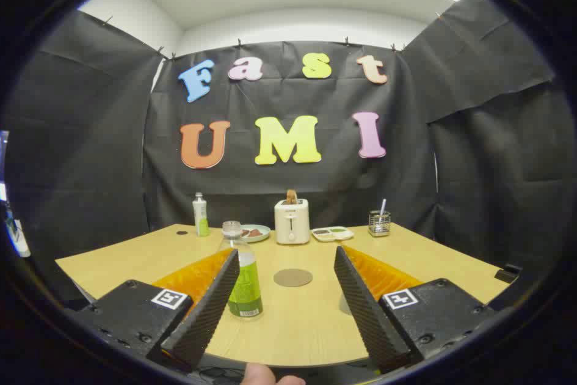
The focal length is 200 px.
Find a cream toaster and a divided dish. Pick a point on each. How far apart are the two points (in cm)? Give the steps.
Cream toaster: at (292, 221), depth: about 68.1 cm
Divided dish: at (333, 233), depth: about 73.6 cm
Offset across the image: about 18.6 cm
Depth offset = 73.6 - 68.1 = 5.5 cm
Total distance = sqrt(offset across the image^2 + depth offset^2) = sqrt(18.6^2 + 5.5^2) = 19.4 cm
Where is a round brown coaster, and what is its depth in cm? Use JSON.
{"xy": [293, 277], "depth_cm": 40.7}
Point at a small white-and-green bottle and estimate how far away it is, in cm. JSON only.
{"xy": [201, 216], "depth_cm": 75.1}
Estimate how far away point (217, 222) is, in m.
0.964
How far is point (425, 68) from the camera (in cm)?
84.3
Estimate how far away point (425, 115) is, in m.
0.952
